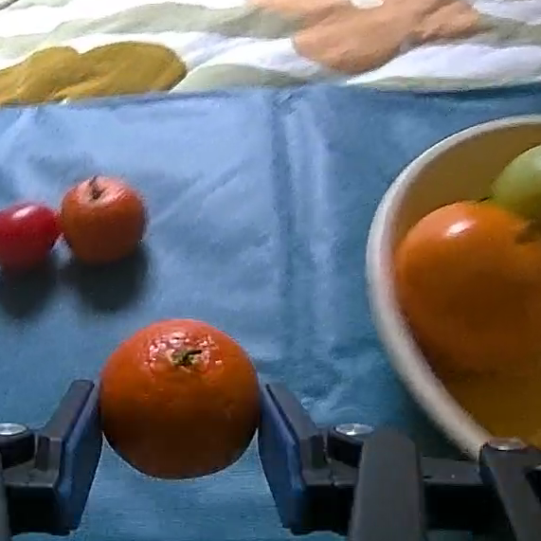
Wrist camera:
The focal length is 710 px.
the small orange @ (177, 386), width Just about 3.0 centimeters.
Which one is less deep in the scene, the bowl @ (461, 168) or the small orange @ (177, 386)? Should be the small orange.
